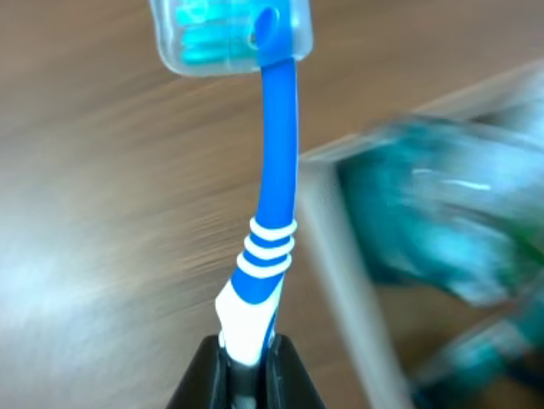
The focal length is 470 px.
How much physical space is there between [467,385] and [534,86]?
0.217 metres

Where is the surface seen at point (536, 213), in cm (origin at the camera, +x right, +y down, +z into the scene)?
(17.2, 0.6, 30.9)

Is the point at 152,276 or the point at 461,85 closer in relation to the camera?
the point at 152,276

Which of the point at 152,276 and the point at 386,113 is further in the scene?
the point at 386,113

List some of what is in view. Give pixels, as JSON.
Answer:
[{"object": "clear cap", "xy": [227, 0]}, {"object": "blue-and-white toothbrush", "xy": [273, 180]}]

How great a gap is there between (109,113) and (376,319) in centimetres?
23.7

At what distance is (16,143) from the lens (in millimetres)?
328

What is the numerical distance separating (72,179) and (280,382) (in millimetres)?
293

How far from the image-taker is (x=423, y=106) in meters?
0.339

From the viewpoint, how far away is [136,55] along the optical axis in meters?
0.341

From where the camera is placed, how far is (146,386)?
30.3cm

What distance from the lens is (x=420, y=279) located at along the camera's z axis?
317mm

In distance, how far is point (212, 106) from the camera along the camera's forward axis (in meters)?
0.336

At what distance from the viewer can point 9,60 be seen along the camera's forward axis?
0.338 metres

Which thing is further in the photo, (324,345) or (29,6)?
(29,6)

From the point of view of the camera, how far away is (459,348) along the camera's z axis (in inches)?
12.24

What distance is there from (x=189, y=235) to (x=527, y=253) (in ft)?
0.728

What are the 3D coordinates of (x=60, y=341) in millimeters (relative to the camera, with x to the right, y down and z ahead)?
(-142, 92, 307)
